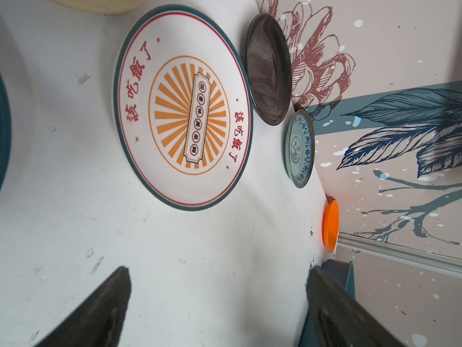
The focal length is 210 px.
Which sideways direction, as seen in the image, moves the gripper away from the white plate at 176,44?
right

Is the black plate at 266,56 located left of the jaws in this frame?
no

Is the black plate at 266,56 supposed to come closer to the camera or go farther from the camera to get to the white plate at 176,44?
closer

